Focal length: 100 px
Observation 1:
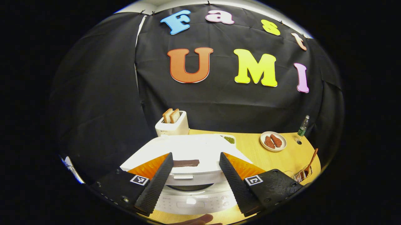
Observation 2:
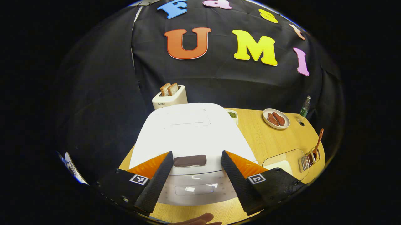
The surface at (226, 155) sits 13.0 cm from the camera.
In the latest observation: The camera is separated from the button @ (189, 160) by 14.3 cm.
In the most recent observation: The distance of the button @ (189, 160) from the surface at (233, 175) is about 7.9 cm.
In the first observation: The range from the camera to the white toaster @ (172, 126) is 42.2 cm.
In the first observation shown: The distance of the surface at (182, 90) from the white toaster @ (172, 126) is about 32.2 cm.
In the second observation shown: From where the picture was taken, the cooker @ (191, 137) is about 19.6 cm away.
